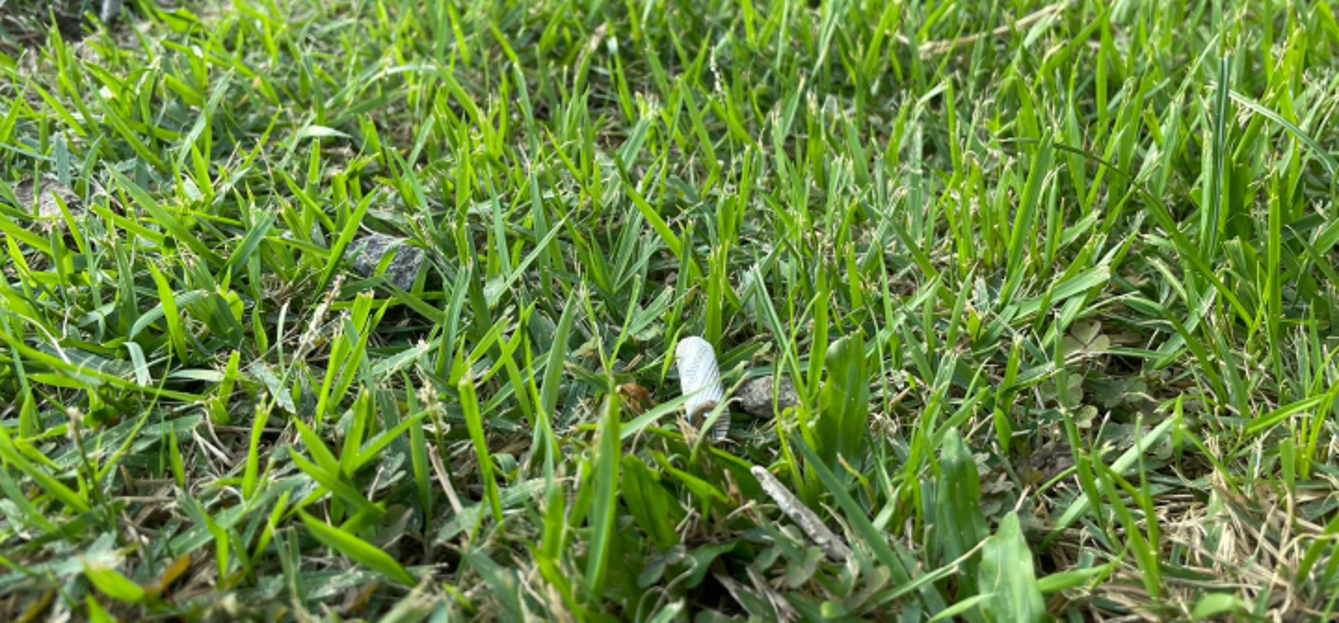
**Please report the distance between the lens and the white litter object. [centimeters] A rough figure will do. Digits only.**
50

